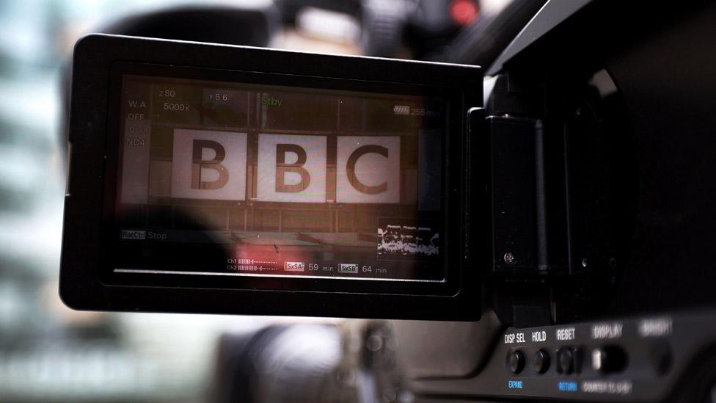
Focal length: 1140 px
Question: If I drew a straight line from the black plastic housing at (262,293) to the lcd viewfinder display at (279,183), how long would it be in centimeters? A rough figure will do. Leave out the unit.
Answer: 3

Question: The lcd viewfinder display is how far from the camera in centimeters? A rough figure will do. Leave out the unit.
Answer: 28

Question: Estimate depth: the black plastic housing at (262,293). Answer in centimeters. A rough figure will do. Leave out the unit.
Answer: 28

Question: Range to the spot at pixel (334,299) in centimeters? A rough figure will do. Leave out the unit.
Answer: 28

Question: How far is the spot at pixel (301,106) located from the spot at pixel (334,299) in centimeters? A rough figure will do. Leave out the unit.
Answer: 5

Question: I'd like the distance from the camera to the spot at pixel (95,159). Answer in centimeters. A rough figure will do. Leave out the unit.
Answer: 27

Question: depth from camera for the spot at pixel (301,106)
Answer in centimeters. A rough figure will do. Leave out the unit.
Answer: 28

